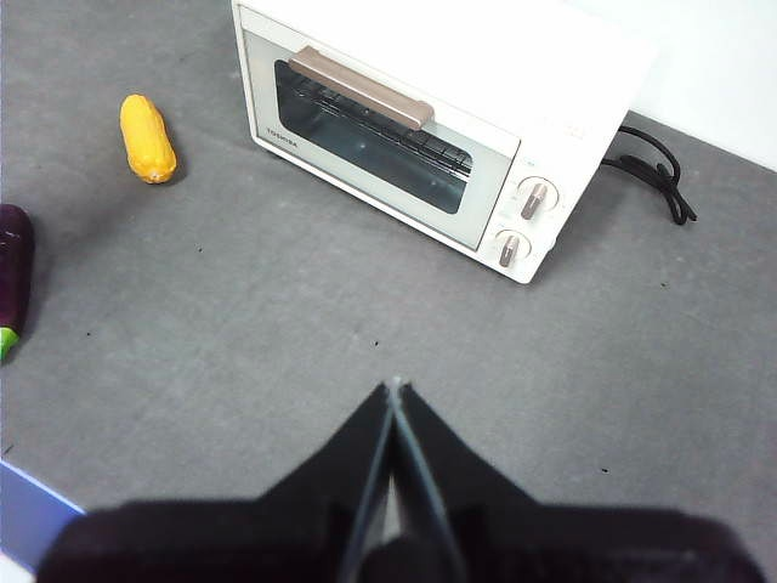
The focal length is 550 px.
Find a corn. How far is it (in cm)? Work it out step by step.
Pixel: (147, 137)
Edges: (124, 147), (166, 132)
Apparent size = √((166 - 124)² + (147 - 132)²) = 45 px
Physical size ≈ 4.9 cm
Distance from the camera = focal length · physical size / apparent size = 550 · 4.9 / 45 = 59.9 cm
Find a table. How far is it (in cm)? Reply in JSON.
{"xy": [267, 328], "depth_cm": 55.1}
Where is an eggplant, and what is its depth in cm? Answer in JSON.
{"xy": [15, 273], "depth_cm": 51.7}
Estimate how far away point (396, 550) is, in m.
0.104
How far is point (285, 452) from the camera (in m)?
0.489
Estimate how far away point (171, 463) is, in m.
0.472
